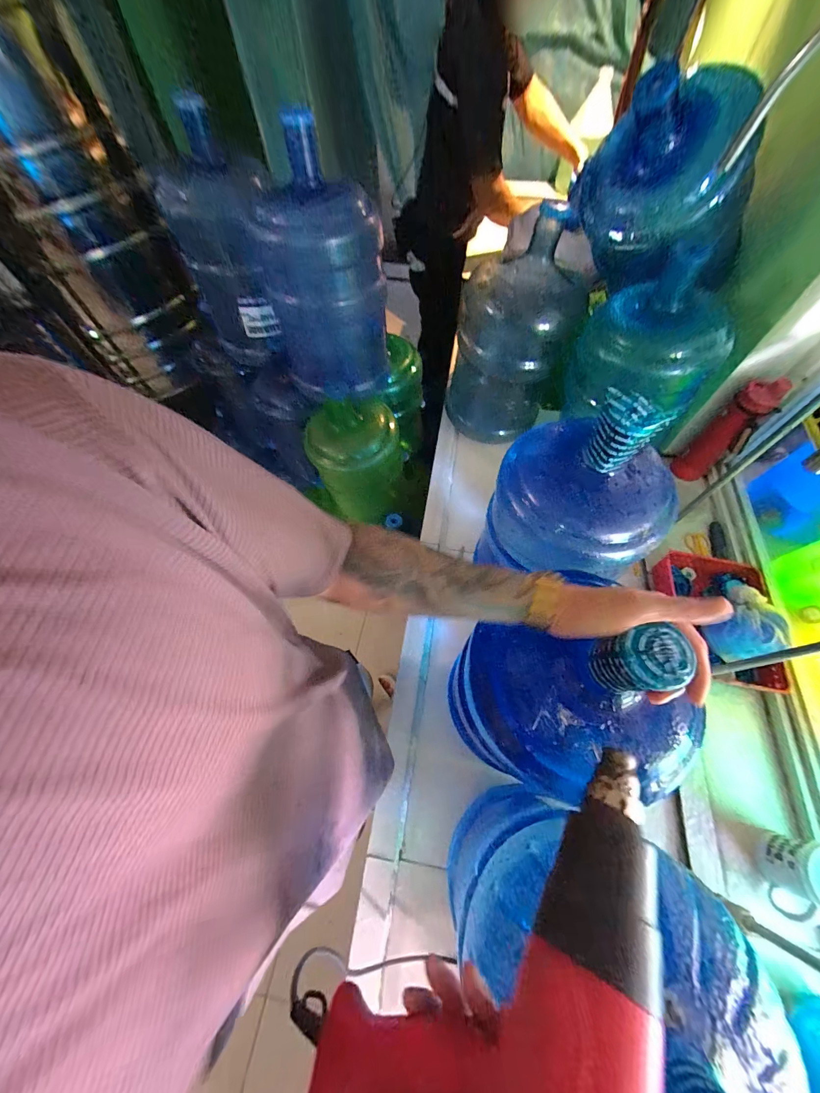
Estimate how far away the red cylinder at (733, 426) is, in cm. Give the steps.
Edge pixels: (676, 478), (781, 377)
Physical size ≈ 35.2 cm
Size in pixels = √((781 - 676)² + (478 - 377)²) = 146 px
Focal length ≈ 360 px
Distance from the camera = focal length × physical size / size in pixels = 360 × 35.2 / 146 = 86.8 cm
